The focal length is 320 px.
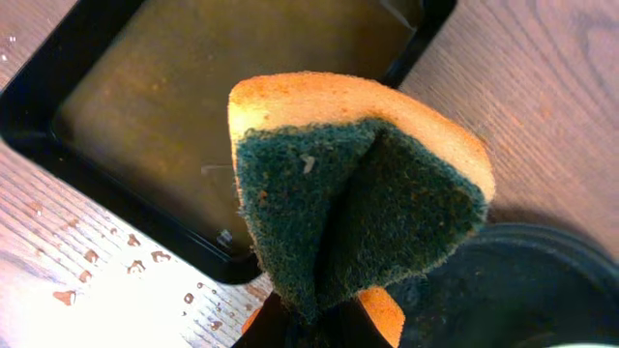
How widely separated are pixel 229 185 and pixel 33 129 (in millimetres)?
127

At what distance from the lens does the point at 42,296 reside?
0.22 m

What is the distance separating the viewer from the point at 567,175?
0.29 m

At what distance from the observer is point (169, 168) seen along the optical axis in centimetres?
22.9

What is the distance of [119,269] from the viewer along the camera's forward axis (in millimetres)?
228

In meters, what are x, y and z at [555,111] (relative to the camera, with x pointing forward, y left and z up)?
(0.282, -0.221, 0.057)

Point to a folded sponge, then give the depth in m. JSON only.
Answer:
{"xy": [358, 193], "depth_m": 0.062}

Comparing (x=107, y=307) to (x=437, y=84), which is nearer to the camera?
(x=107, y=307)

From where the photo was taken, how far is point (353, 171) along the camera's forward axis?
0.06 meters

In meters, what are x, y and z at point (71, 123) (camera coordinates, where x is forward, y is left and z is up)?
(0.216, 0.168, 0.036)

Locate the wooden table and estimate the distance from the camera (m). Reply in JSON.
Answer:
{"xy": [542, 87], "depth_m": 0.279}

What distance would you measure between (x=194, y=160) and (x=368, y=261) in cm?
19.8

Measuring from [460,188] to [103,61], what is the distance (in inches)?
9.91

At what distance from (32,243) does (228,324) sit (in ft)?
0.49

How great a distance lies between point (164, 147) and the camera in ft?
0.75

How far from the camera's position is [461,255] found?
267 millimetres

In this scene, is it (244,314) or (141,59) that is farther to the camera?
(244,314)

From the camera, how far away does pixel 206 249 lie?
229 mm

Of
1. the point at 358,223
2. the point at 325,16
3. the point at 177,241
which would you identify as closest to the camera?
the point at 358,223

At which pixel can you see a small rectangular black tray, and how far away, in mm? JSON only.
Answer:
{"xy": [193, 115], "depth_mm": 230}
